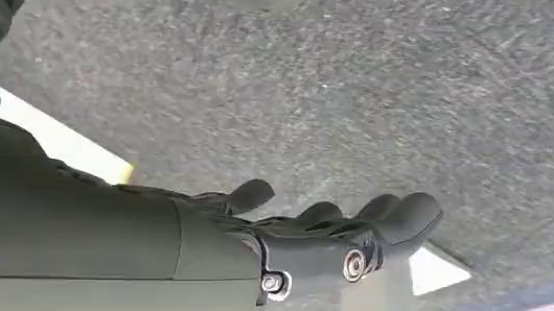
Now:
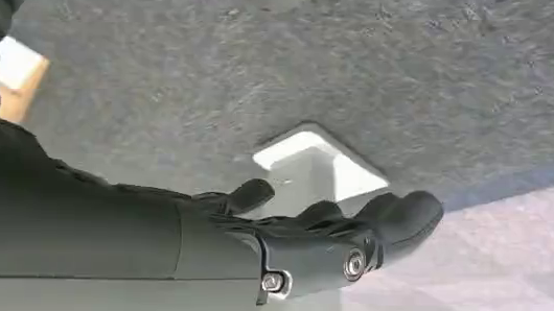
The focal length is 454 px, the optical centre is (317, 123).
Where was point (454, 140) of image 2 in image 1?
[539, 225]
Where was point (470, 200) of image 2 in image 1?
out of view
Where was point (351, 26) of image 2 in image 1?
[415, 116]
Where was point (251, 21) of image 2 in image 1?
[315, 119]
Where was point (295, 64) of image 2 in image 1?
[361, 157]
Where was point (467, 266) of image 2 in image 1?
out of view
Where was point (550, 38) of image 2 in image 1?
out of view
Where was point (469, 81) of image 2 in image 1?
[548, 163]
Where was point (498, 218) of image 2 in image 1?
out of view
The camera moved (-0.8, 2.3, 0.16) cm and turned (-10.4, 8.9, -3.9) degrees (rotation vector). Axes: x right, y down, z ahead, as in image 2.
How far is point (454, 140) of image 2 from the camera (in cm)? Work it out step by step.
Match in image 1: (539, 225)
Lens distortion: small
Corrected for the turn = (539, 225) rotated by (10.4, -8.9, 3.9) degrees = (449, 149)
Shift in y = 149 - 140 = 9 px, too small to triangulate
Estimated depth ≈ 104.2 cm
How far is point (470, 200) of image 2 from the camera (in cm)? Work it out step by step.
Match in image 1: out of view, so can't triangulate
Estimated depth ≈ 121.7 cm
